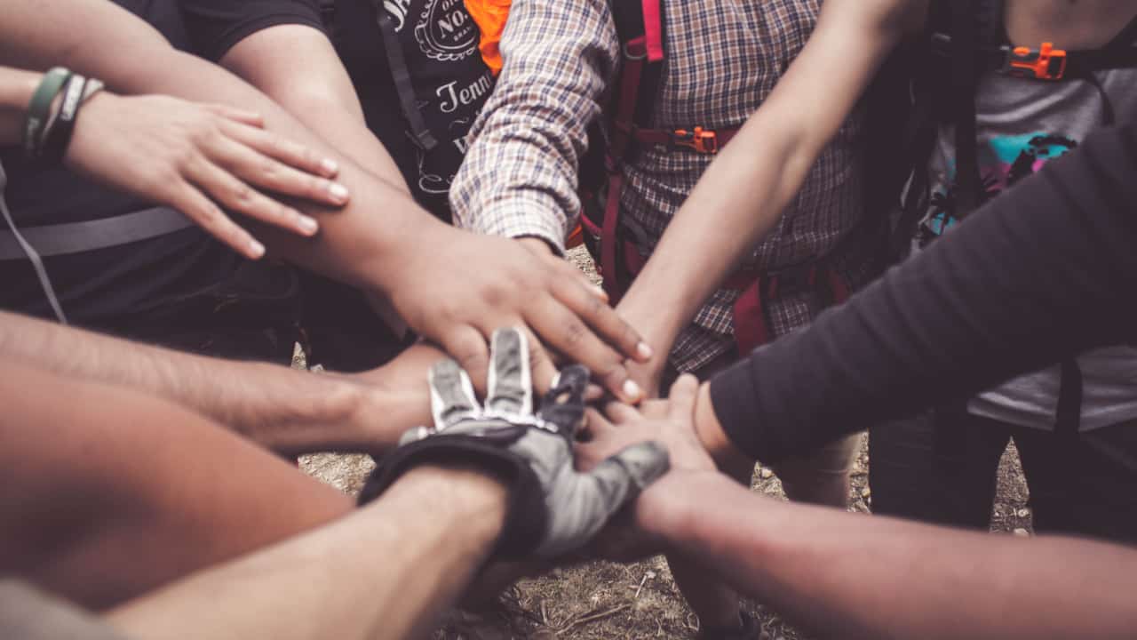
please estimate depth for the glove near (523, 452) 540 mm.
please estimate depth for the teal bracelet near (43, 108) 593 mm.
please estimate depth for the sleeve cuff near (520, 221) 723 mm.
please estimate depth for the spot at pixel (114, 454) 390 mm.
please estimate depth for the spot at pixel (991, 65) 677 mm.
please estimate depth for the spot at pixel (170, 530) 410 mm.
